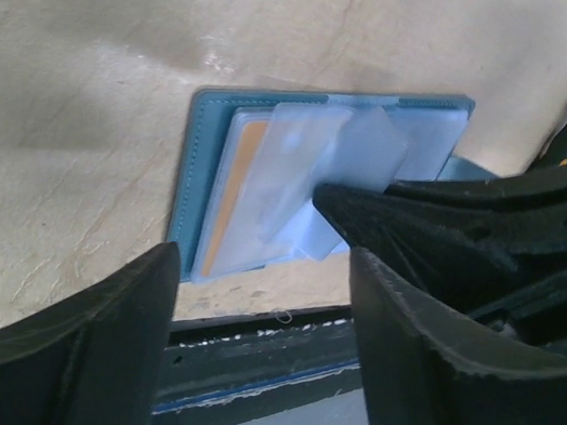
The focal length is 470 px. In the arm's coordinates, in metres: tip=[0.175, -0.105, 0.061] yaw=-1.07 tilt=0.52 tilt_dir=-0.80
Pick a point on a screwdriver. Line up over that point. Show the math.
Screwdriver: pixel (565, 146)
Going straight down, the gripper lands at: (199, 158)
Gap right in the image: about 0.254 m
Gap up in the image: about -0.074 m, ignoring height (the point only appears above the landing spot because of the viewpoint)
Image right, in the arm's axes = (cos(yaw), sin(yaw)) = (cos(-1.07), sin(-1.07)) = (0.480, -0.877)
Image up, in the arm's axes = (-sin(yaw), cos(yaw)) = (0.877, 0.480)
Move = gap right * image right + gap up * image up = 0.254 * (0.480, -0.877) + (-0.074) * (0.877, 0.480) = (0.057, -0.258) m
Target = tip + move = (0.175, -0.105) + (0.057, -0.258) = (0.232, -0.363) m
Length of the move = sqrt(0.057^2 + (-0.258)^2) = 0.264 m
Already lined up (within 0.02 m)? 0.264 >= 0.02, so no
